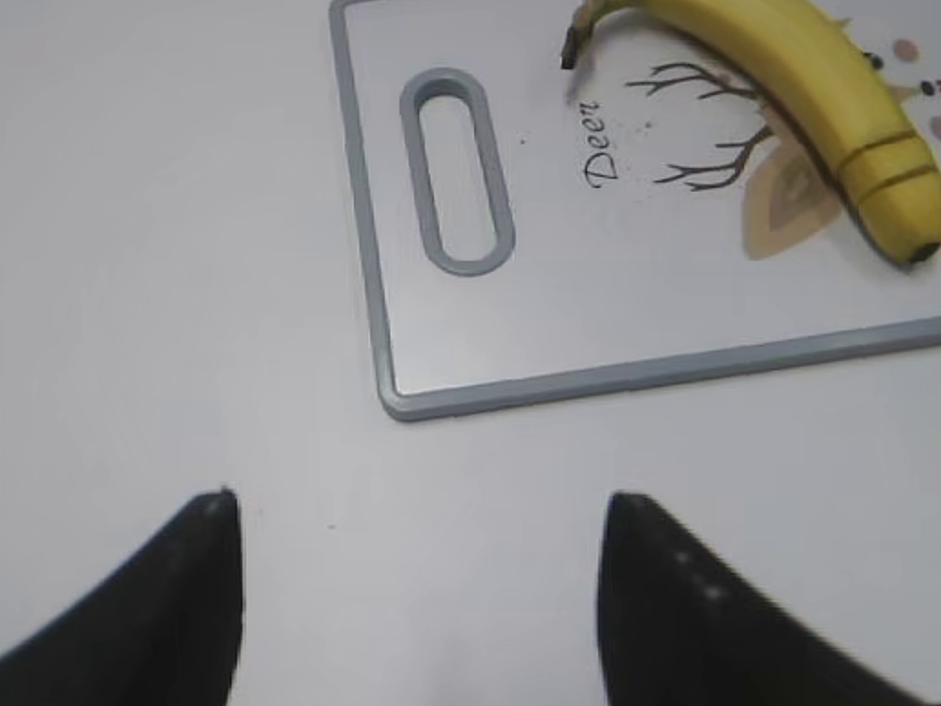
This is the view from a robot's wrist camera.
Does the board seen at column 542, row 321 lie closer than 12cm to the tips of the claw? no
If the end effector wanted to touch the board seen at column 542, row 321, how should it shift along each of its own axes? 5.5cm to the right, 5.6cm down and 24.1cm forward
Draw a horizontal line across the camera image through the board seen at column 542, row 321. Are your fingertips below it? yes
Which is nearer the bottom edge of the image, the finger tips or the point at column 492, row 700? the point at column 492, row 700
